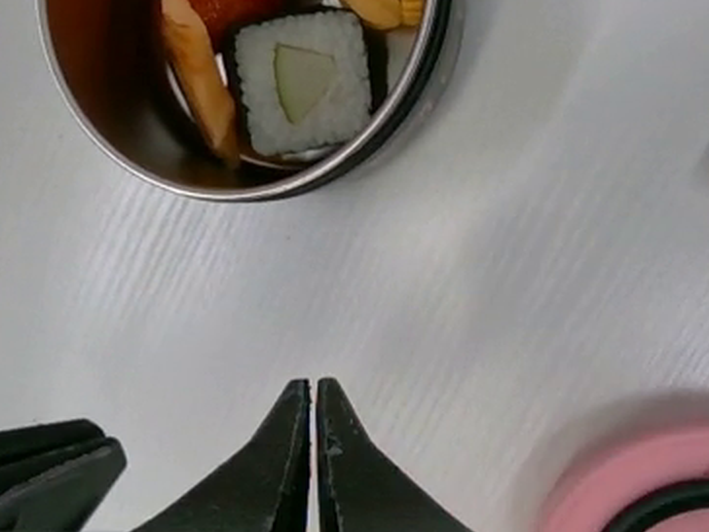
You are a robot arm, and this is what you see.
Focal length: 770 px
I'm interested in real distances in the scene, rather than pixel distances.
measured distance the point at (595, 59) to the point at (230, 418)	0.181 m.
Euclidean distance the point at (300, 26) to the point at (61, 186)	0.130 m.
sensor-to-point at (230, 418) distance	0.292 m.
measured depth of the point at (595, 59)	0.244 m.
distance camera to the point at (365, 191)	0.268 m.
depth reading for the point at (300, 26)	0.225 m.
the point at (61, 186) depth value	0.299 m.
